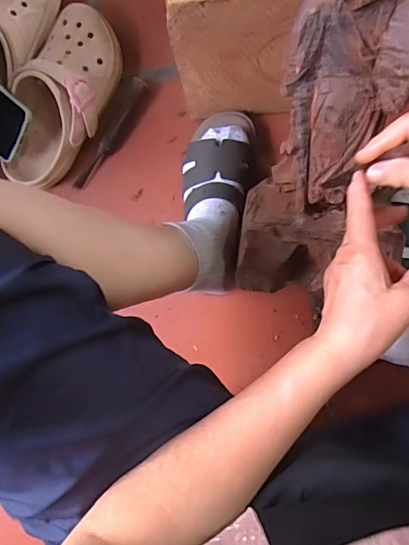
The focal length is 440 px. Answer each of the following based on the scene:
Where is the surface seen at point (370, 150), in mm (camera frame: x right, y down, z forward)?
(129, -95, 339)

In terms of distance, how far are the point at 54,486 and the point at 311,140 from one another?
348mm

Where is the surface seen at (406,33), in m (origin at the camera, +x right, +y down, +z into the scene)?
(0.152, -0.180, 0.328)

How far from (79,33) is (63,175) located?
182mm

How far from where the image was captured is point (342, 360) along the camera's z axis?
1.024 feet

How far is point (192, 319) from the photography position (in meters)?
0.605

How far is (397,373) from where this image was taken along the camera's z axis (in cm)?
57.2

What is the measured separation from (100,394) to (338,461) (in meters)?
0.168

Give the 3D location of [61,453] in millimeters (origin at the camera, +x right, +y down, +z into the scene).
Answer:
(-89, 113, 271)

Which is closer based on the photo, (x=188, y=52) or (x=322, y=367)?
(x=322, y=367)

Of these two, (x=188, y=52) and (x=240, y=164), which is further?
(x=240, y=164)

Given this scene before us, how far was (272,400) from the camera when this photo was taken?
30.3 centimetres

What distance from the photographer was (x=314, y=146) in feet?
1.333

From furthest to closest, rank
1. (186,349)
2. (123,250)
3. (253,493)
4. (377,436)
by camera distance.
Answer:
(186,349) > (377,436) > (123,250) > (253,493)

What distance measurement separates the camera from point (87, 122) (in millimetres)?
570

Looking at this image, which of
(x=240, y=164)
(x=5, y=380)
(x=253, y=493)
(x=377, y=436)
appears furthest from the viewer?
(x=240, y=164)

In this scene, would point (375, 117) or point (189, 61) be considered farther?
point (189, 61)

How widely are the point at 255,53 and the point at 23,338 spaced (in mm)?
366

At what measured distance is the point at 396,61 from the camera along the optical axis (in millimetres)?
340

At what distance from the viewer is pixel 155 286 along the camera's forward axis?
403 mm

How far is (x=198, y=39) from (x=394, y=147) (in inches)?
8.78

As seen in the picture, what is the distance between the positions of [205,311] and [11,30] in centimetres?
43.5

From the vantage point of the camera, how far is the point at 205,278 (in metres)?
0.483
